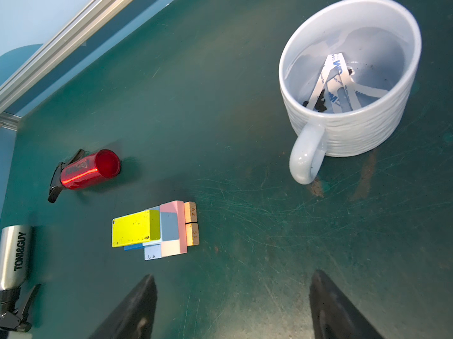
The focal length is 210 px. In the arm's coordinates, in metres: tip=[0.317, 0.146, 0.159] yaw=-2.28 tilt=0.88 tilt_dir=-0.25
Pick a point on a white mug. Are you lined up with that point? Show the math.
White mug: at (349, 75)
Where the gripper would land, going straight down: (292, 253)
Gap right in the image ~ 0.075 m
Gap up in the image ~ 0.161 m
Image right, in the arm's axes = (cos(yaw), sin(yaw)) = (cos(-2.28), sin(-2.28)) = (-0.651, -0.759)
Image up, in the arm's axes = (-sin(yaw), cos(yaw)) = (0.759, -0.651)
Move = gap right * image right + gap up * image up = 0.075 * (-0.651, -0.759) + 0.161 * (0.759, -0.651) = (0.073, -0.162) m
Target = tip + move = (0.317, 0.146) + (0.073, -0.162) = (0.390, -0.016) m
Distance to move = sqrt(0.073**2 + (-0.162)**2) = 0.178 m
Lined up (within 0.02 m)? 0.178 >= 0.02, so no
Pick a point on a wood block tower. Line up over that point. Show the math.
Wood block tower: at (158, 230)
Where the gripper would land, going straight down: (292, 253)
Gap right in the image ~ -0.127 m
Gap up in the image ~ 0.023 m
Image right, in the arm's axes = (cos(yaw), sin(yaw)) = (cos(-2.28), sin(-2.28)) = (-0.651, -0.759)
Image up, in the arm's axes = (-sin(yaw), cos(yaw)) = (0.759, -0.651)
Move = gap right * image right + gap up * image up = -0.127 * (-0.651, -0.759) + 0.023 * (0.759, -0.651) = (0.100, 0.081) m
Target = tip + move = (0.317, 0.146) + (0.100, 0.081) = (0.417, 0.227) m
Distance to move = sqrt(0.100**2 + 0.081**2) = 0.129 m
Lined up before the move (within 0.02 m)? 0.129 >= 0.02, so no
